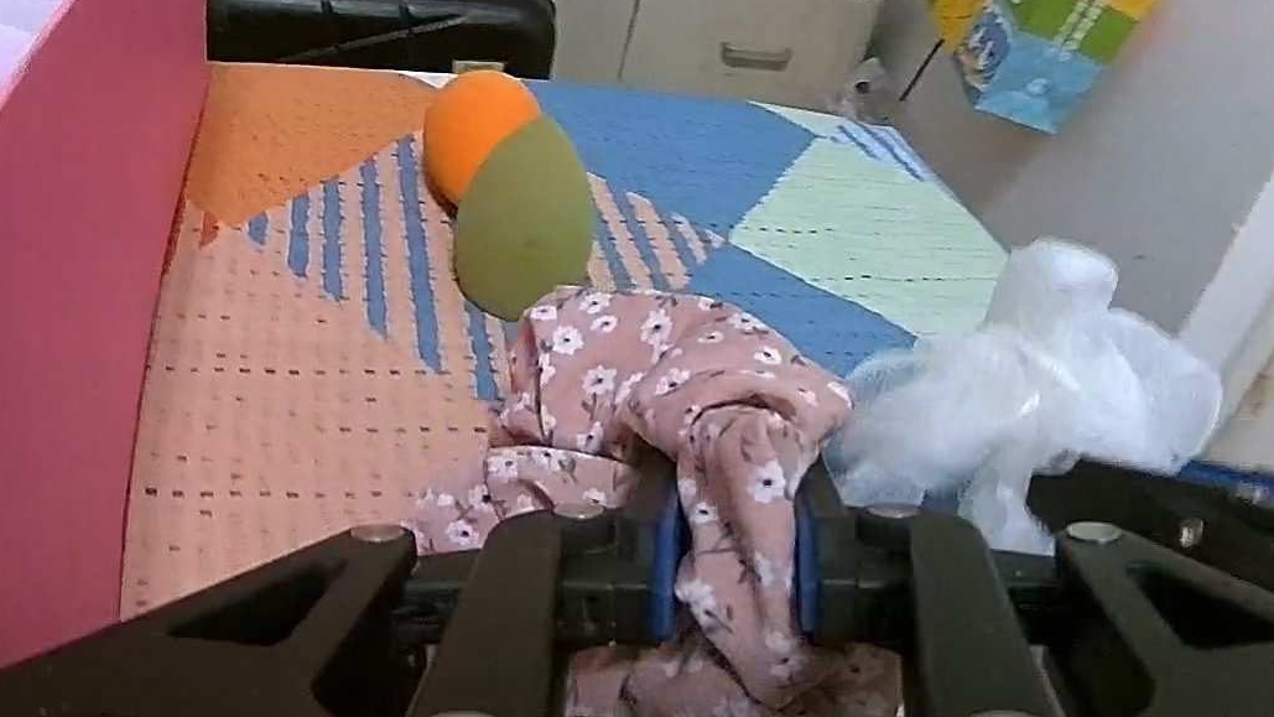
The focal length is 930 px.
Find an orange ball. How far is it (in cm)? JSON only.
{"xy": [474, 134], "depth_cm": 28.0}
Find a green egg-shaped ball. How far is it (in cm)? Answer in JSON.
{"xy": [524, 219], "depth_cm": 25.1}
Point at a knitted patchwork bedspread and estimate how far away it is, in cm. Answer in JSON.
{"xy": [320, 380], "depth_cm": 21.7}
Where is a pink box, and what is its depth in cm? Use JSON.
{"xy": [10, 282], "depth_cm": 9.5}
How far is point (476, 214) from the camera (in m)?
0.251
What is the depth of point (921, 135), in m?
1.169
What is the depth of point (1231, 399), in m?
0.819
